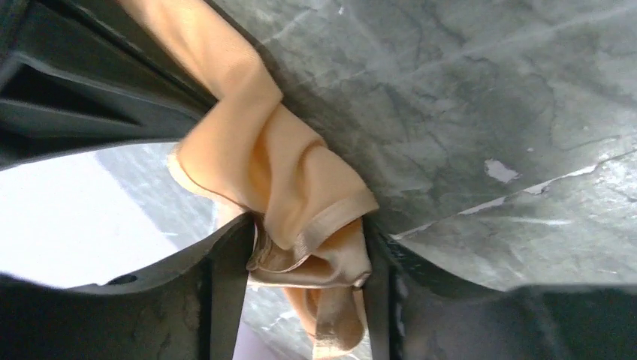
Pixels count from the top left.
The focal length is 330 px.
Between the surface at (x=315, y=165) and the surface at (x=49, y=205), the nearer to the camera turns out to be the surface at (x=315, y=165).
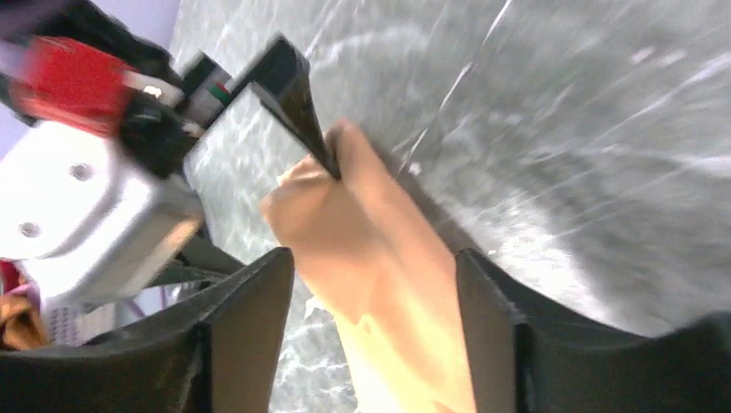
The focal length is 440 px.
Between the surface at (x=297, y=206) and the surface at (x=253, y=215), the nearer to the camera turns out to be the surface at (x=297, y=206).
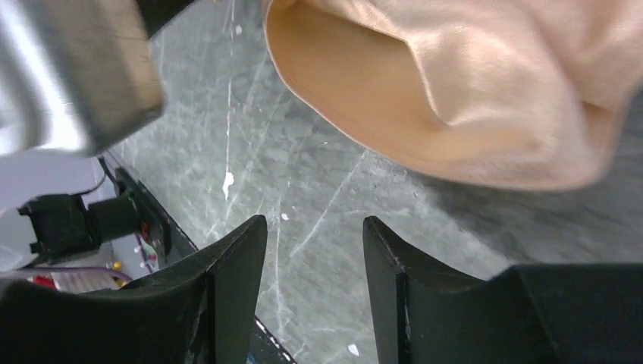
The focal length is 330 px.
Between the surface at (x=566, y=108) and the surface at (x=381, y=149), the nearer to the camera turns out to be the surface at (x=566, y=108).
